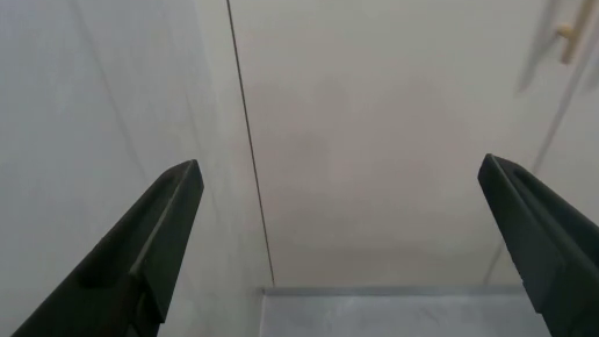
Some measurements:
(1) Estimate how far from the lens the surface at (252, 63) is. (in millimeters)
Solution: Estimated at 433 mm.
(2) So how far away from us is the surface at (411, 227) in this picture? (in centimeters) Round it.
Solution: 61 cm.
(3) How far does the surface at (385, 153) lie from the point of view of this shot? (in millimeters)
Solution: The depth is 515 mm.
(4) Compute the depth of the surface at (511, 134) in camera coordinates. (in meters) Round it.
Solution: Looks like 0.49 m.
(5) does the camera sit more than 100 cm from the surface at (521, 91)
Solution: No.
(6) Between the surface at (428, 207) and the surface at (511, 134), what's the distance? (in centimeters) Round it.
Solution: Around 16 cm.
